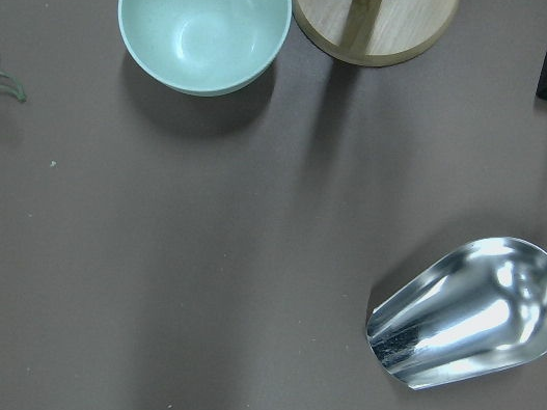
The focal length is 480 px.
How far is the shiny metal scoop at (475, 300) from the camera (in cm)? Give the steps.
Real size ≈ 10.0 cm
Endpoints: (462, 246), (493, 371)
Size in the image = sqrt((493 - 462)^2 + (371 - 246)^2) = 129 px
Distance from the camera = focal length * real size / size in the image = 480 * 10.0 / 129 = 37.2 cm
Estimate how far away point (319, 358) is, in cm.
39.5
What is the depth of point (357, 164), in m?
0.411
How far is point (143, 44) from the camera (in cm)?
38.8
